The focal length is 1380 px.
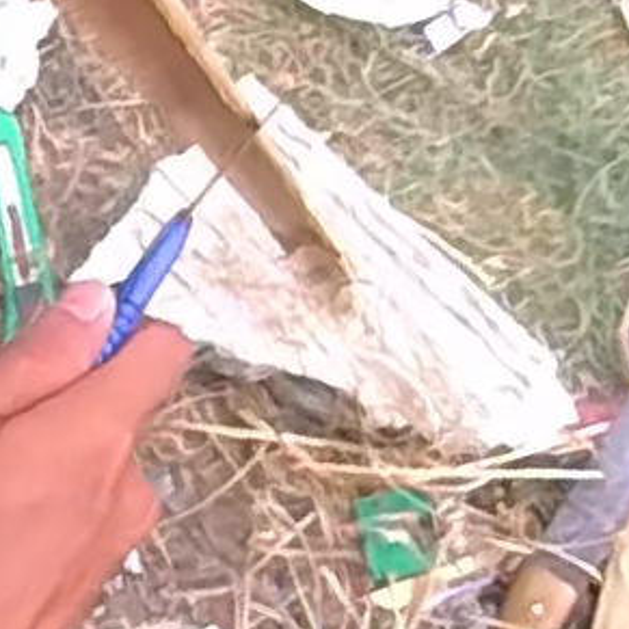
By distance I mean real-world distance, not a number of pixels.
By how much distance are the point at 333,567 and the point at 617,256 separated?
0.218 m

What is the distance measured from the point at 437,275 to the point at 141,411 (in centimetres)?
32.0

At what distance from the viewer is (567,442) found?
2.259ft

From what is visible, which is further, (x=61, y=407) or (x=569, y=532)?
(x=569, y=532)

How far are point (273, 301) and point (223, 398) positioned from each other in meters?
0.061

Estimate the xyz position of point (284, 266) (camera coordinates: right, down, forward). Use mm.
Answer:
(-14, -22, 645)

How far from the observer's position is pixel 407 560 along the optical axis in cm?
68.5

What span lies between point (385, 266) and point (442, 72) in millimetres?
135

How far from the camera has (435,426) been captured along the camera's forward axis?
25.54 inches

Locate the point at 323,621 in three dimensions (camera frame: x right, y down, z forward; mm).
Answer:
(4, 148, 680)

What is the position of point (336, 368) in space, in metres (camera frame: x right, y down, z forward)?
(0.010, 0.025, 0.646)

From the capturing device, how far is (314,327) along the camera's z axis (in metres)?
0.649

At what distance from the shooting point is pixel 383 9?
732 mm

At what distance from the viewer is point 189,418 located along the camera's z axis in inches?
26.50

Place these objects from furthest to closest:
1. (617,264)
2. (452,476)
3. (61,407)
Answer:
(617,264) → (452,476) → (61,407)

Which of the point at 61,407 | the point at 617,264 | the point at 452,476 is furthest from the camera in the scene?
the point at 617,264

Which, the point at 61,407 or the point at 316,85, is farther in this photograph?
the point at 316,85

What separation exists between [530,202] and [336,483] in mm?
177

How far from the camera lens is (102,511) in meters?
0.347

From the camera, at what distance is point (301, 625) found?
67.8 centimetres

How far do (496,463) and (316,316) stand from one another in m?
0.114

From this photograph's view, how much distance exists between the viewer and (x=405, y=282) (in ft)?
2.155
